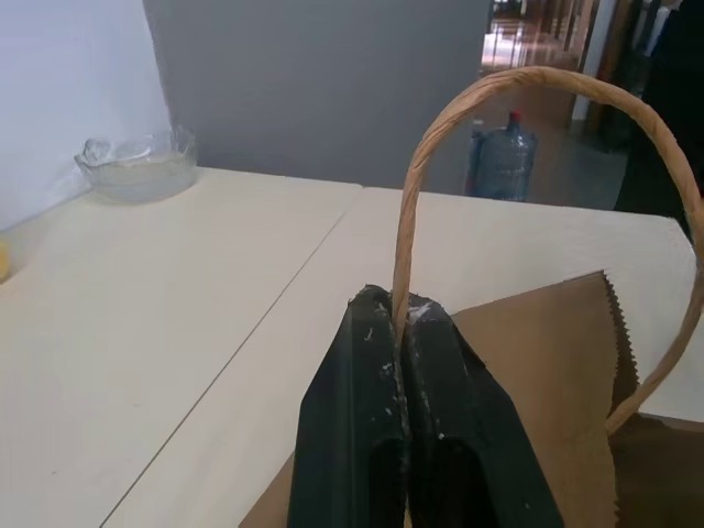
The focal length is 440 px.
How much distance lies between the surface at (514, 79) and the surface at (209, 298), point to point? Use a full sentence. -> Taking depth into account, the surface at (514, 79) and the surface at (209, 298) are 0.367 meters apart.
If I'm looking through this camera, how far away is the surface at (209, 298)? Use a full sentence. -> In camera coordinates, the surface at (209, 298) has a depth of 0.402 meters.
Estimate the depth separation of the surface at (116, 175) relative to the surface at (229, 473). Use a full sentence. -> The offset in depth of the surface at (116, 175) relative to the surface at (229, 473) is 0.297 meters.
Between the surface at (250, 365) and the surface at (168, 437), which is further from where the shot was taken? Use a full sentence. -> Measured from the camera, the farther of the surface at (168, 437) and the surface at (250, 365) is the surface at (250, 365).
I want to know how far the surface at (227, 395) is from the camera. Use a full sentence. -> The surface at (227, 395) has a depth from the camera of 0.307 meters.
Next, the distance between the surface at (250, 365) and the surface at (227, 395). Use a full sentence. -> Going straight from the surface at (250, 365) to the surface at (227, 395) covers 0.030 meters.
